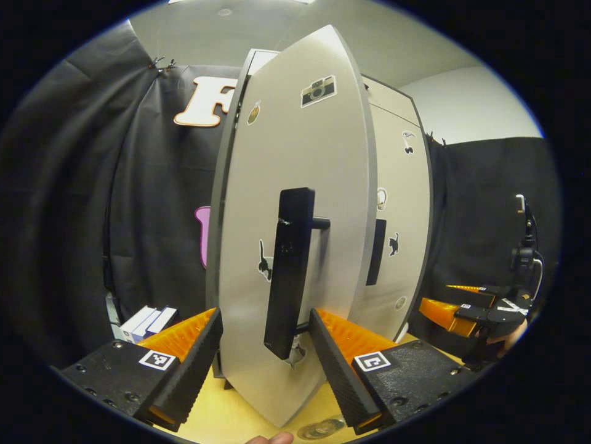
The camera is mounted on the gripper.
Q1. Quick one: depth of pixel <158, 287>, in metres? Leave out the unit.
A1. 0.527

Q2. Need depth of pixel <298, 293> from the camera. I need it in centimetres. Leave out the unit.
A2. 12.1

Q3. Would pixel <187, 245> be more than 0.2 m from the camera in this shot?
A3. yes

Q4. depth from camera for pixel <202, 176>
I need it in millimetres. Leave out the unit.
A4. 566

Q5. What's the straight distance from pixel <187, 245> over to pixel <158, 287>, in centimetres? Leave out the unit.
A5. 21.5

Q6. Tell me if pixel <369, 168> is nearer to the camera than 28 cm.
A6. yes

